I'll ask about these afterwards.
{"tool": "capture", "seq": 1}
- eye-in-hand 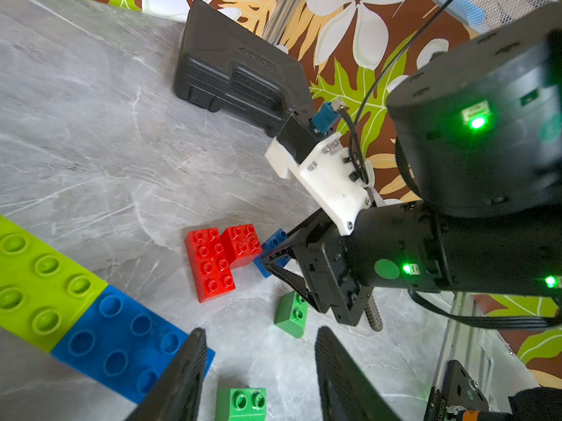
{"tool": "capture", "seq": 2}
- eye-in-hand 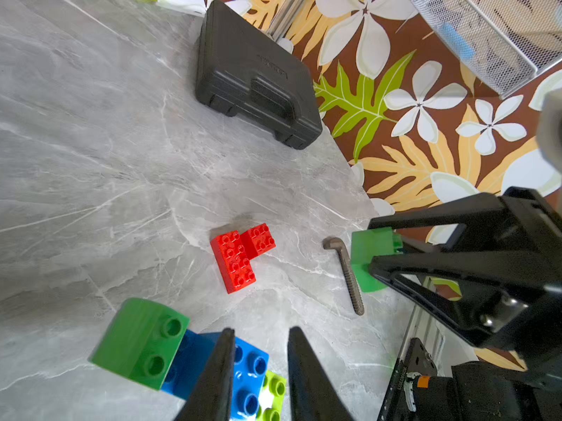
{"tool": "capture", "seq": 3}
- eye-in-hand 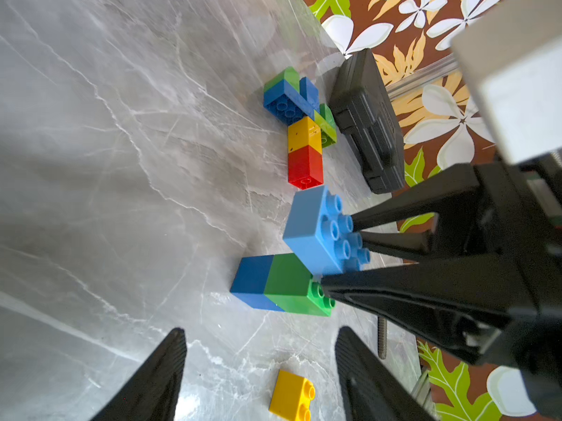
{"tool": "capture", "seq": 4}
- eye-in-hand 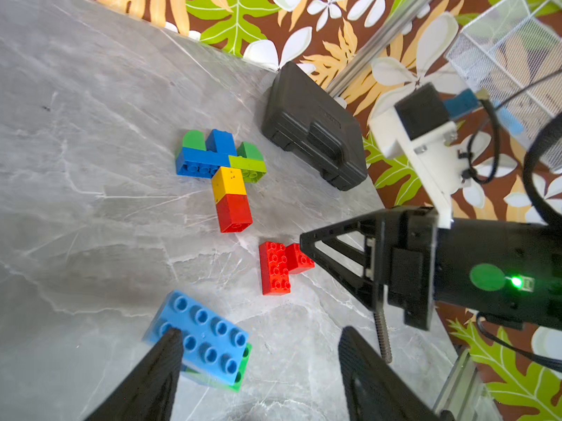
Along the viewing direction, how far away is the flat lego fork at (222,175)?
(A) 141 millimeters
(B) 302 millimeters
(B)
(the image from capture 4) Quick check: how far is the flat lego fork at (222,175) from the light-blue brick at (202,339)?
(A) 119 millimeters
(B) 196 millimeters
(B)
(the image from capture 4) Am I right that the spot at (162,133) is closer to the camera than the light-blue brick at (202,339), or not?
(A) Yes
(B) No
(B)
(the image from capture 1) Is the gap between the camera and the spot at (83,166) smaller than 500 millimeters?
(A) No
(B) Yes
(B)
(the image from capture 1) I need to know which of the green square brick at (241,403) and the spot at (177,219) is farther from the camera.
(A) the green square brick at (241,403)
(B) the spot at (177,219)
(B)
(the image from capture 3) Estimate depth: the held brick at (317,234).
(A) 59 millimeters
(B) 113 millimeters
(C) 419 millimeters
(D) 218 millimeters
(B)
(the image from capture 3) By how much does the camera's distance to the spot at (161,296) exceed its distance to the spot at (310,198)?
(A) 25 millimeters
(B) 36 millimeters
(A)
